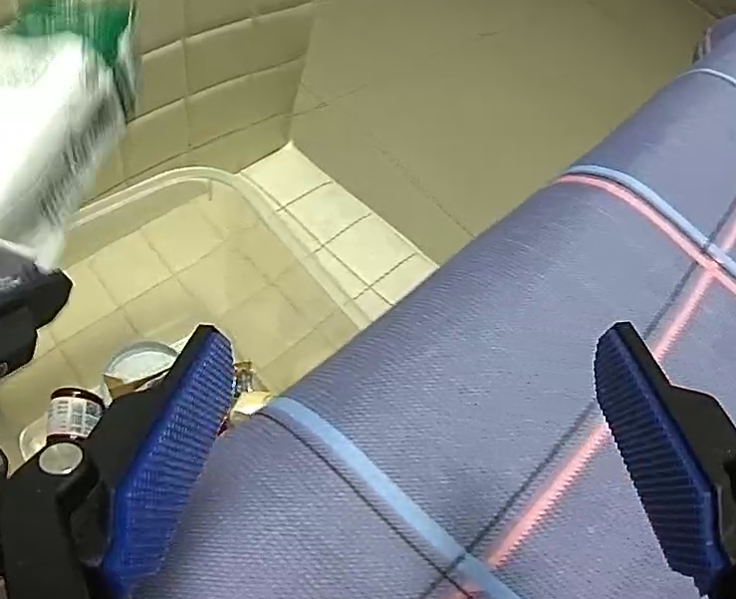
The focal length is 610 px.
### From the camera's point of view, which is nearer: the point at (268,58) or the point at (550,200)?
the point at (550,200)

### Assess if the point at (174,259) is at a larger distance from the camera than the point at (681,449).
yes

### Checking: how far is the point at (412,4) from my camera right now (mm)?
1658 mm

